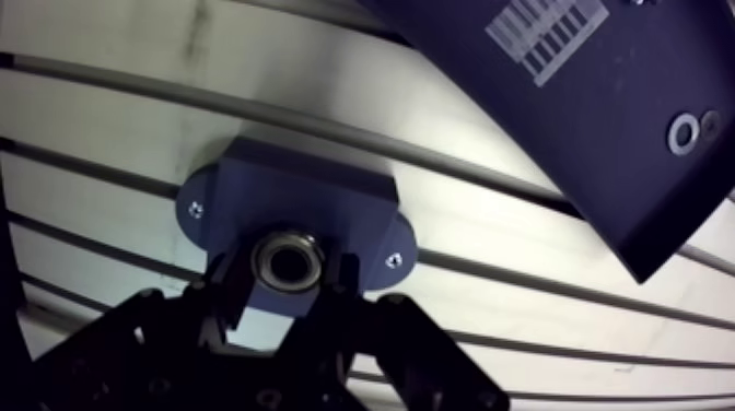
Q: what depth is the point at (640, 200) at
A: 7.5 inches
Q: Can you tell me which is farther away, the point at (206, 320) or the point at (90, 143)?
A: The point at (90, 143)
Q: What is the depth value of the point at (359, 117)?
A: 6.9 inches
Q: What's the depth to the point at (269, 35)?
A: 6.2 inches
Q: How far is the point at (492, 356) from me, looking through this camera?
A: 10.0 inches
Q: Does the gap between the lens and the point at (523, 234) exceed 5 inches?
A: Yes
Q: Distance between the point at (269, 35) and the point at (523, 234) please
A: 6.1 inches
